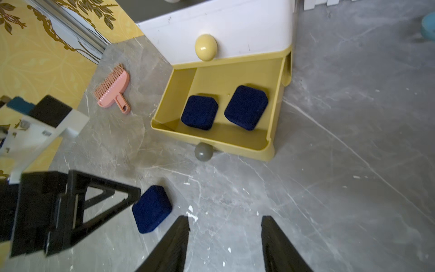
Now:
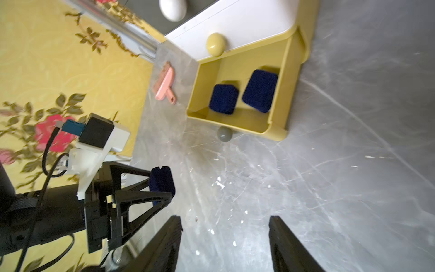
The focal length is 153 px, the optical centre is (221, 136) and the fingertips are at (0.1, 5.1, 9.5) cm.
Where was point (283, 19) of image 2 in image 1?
[284, 37]
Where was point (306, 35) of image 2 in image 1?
[293, 61]
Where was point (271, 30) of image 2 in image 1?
[269, 45]
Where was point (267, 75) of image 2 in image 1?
[253, 92]
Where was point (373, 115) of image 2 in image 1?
[353, 138]
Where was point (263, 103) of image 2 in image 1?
[250, 120]
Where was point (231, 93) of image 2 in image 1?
[211, 107]
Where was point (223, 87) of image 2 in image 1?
[200, 99]
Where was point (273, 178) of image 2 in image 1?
[262, 204]
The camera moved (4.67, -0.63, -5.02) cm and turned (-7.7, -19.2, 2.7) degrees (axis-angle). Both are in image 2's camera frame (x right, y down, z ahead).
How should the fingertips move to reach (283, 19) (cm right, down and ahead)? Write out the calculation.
Same point in image 1: (284, 37)
Lens distortion: small
Corrected for the turn = (284, 37) rotated by (7.7, 19.2, -2.7) degrees = (363, -32)
Shift in x = 363 − 283 = 80 px
Pixels from centre = 363 − 221 = 142 px
Depth = (focal length × move right − pixels from centre × move ahead) ÷ shift = (153 × 4.67 − 142 × (-5.02)) ÷ 80 = (714.51 − (-712.84)) ÷ 80 = 1427.35 ÷ 80 = 17.8 cm
Right of the camera ≈ 7.3 cm
Down from the camera ≈ -12.7 cm
Offset = (right, down, depth) − fingertips = (7.3, -12.7, 17.8) − (0.1, 5.1, 9.5) = (7.2, -17.8, 8.3) cm
Would closing now pinch that exact spot? no
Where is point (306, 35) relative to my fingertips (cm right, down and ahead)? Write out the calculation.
Same point in image 1: (293, 61)
Lens distortion: small
Corrected for the turn = (293, 61) rotated by (7.7, 19.2, -2.7) degrees = (377, 1)
Shift in x = 377 − 306 = 71 px
Pixels from centre = 377 − 221 = 156 px
Depth = (focal length × move right − pixels from centre × move ahead) ÷ shift = (153 × 4.67 − 156 × (-5.02)) ÷ 71 = (714.51 − (-783.12)) ÷ 71 = 1497.63 ÷ 71 = 21.1 cm
Right of the camera ≈ 11.7 cm
Down from the camera ≈ -13.0 cm
Offset = (right, down, depth) − fingertips = (11.7, -13.0, 21.1) − (0.1, 5.1, 9.5) = (11.6, -18.1, 11.6) cm
Would closing now pinch that exact spot? no
